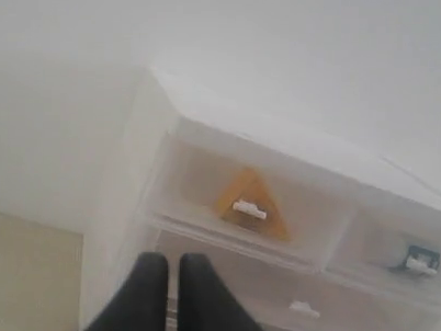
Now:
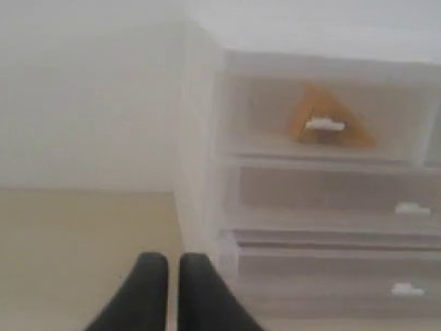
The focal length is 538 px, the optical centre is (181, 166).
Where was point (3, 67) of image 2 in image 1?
out of view
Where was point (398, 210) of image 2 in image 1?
[292, 307]
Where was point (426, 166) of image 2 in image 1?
[326, 271]
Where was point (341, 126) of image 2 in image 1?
[264, 215]
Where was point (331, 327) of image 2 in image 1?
out of view
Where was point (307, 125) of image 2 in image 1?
[234, 206]
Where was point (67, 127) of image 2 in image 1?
out of view
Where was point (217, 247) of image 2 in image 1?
hidden
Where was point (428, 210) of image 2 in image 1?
[318, 313]
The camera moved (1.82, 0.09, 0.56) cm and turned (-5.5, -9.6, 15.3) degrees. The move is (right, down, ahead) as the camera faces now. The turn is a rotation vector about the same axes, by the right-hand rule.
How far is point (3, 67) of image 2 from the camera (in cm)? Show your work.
In image 1: out of view, so can't triangulate
Estimated depth: about 62.4 cm
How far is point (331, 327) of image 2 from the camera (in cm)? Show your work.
In image 1: out of view, so can't triangulate
Estimated depth: about 47.7 cm
